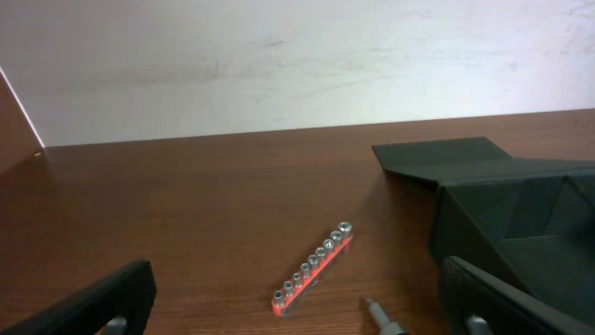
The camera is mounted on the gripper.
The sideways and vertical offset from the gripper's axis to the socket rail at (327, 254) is 3.1 centimeters to the right and 14.4 centimeters down.
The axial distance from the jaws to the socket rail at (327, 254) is 16.8 centimeters.
